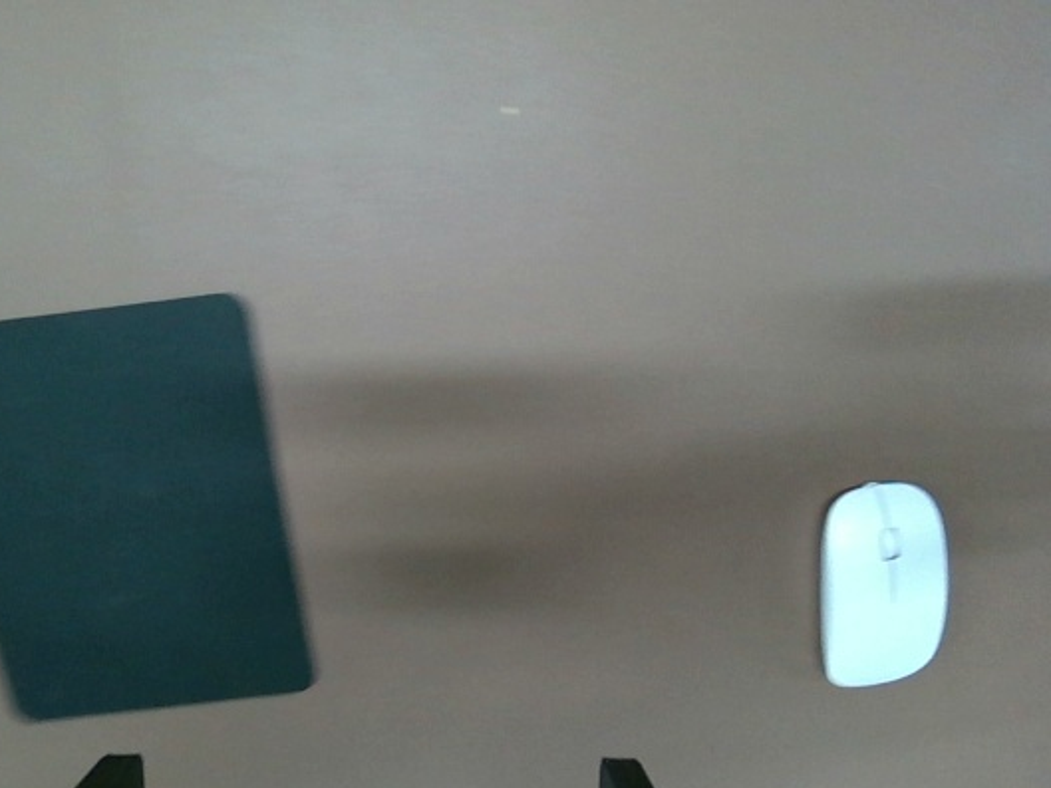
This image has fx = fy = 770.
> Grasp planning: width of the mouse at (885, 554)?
6.5 cm
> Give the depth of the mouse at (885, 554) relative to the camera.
37.7 cm
